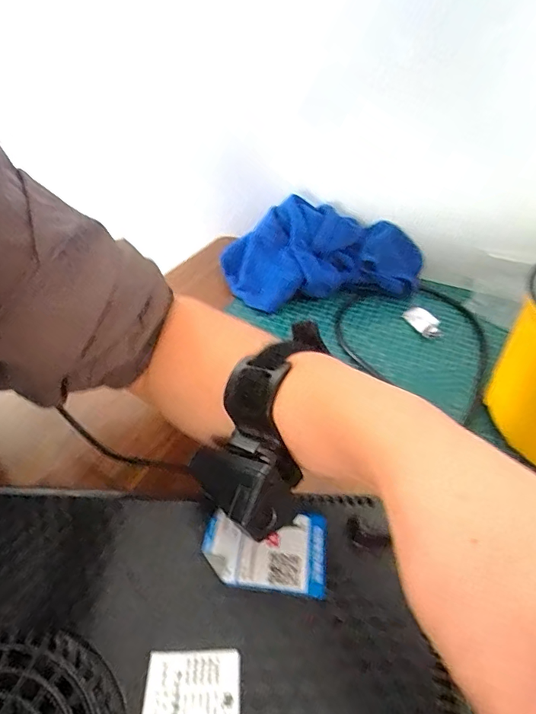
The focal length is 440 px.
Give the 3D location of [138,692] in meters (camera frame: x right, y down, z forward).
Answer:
(-0.057, 0.147, 0.193)

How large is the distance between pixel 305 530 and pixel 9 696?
0.154 metres

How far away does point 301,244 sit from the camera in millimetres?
505

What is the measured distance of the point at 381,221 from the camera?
53.9 cm

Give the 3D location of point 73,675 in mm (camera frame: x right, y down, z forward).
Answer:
(-88, 143, 198)

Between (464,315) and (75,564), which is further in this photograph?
(464,315)

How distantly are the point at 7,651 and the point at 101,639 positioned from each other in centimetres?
4.2

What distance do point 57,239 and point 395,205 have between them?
1.250ft

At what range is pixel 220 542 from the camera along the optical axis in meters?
0.242

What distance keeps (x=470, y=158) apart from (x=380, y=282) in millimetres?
181

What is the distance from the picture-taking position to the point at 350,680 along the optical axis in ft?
0.767

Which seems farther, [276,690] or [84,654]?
[276,690]

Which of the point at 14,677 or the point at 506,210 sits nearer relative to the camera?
the point at 14,677

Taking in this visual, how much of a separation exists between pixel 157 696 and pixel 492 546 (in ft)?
0.522

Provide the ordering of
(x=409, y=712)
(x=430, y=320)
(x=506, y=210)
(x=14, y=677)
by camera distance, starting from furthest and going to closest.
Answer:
(x=430, y=320)
(x=506, y=210)
(x=409, y=712)
(x=14, y=677)

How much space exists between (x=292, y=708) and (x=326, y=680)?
2.2 cm

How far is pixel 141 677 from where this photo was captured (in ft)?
0.645

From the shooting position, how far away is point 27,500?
27.5 cm

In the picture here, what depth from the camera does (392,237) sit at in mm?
534

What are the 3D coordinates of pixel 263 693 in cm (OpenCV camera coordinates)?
(-0.3, 17.5, 22.8)

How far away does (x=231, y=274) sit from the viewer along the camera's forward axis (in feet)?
1.824

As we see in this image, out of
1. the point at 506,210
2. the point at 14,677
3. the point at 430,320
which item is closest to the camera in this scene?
the point at 14,677

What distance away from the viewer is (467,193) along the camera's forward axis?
41.9 cm
